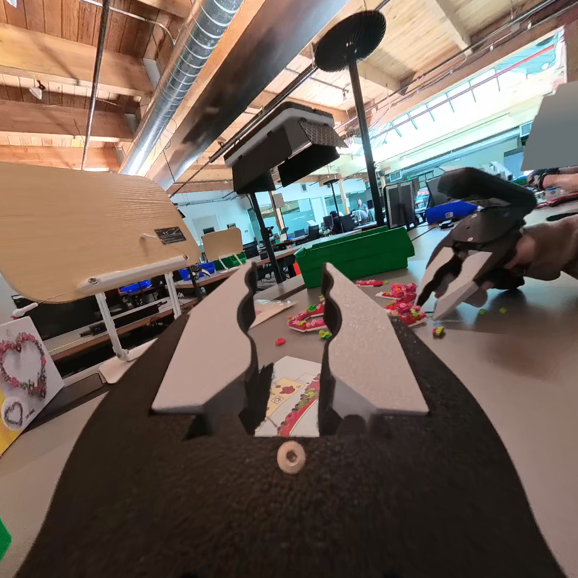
What is the direct line distance between the instruction booklet at (290, 397) and the picture box at (22, 369)? Round it.
roughly 41cm
What's the range from the camera to the spot at (455, 291)? Round it.
roughly 30cm
Compared with the instruction booklet at (290, 397), is the picture box at (22, 369) farther from the camera? True or false?
true
